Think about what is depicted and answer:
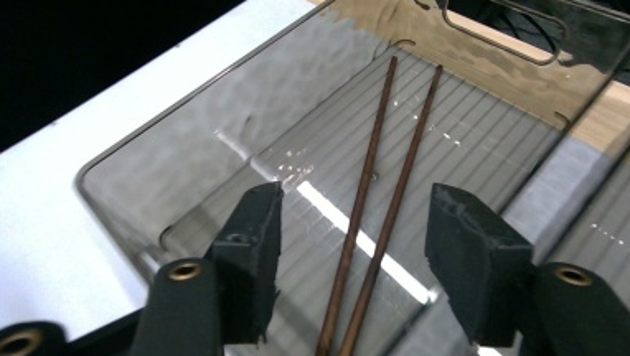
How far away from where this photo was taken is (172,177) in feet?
0.700

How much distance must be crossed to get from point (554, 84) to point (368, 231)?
0.161m

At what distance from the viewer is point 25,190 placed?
26.6cm

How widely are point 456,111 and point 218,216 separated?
183 mm

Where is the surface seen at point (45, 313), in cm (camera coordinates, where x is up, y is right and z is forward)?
(-8.1, -16.1, 21.3)

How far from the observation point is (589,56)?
0.696ft

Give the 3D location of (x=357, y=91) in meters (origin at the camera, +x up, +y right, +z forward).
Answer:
(0.067, 0.033, 0.279)

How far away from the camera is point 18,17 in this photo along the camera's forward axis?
0.336 meters

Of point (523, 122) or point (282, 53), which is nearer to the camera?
point (282, 53)

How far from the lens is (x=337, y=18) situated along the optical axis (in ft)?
0.793

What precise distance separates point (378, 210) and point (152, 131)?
5.40 inches

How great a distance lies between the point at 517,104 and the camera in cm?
25.7

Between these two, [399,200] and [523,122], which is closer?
[399,200]

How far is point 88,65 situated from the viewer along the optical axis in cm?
37.3

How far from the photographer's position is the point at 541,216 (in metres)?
0.209

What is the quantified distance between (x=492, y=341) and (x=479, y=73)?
0.243 meters

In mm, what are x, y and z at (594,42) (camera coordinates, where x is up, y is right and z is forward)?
(79, 163, 206)

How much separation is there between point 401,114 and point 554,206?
11.5cm

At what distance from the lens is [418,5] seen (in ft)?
0.904

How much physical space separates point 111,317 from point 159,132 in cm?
11.3
